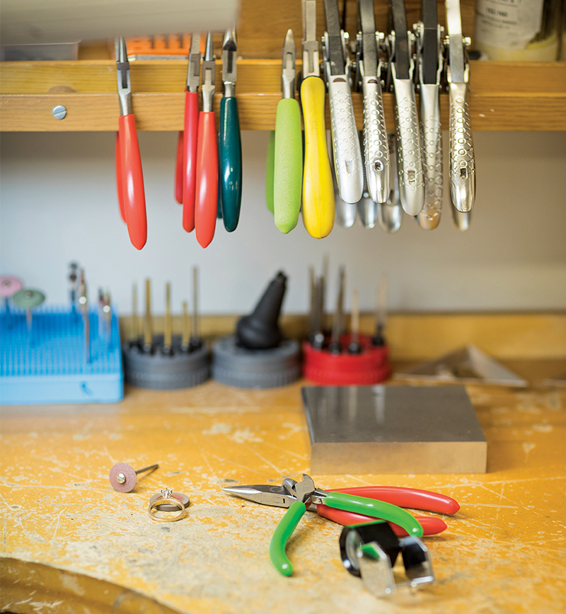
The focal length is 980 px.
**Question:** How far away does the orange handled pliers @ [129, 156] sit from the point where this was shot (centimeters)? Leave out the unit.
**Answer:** 58.9

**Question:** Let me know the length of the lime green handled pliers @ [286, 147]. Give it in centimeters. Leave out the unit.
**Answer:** 11.8

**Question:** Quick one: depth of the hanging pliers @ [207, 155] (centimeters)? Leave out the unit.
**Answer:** 58.3

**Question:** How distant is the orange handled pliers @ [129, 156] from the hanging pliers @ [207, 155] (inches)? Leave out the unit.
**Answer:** 1.9

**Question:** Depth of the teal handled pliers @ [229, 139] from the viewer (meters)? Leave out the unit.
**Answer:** 0.586

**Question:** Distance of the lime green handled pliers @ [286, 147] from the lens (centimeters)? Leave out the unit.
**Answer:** 57.4

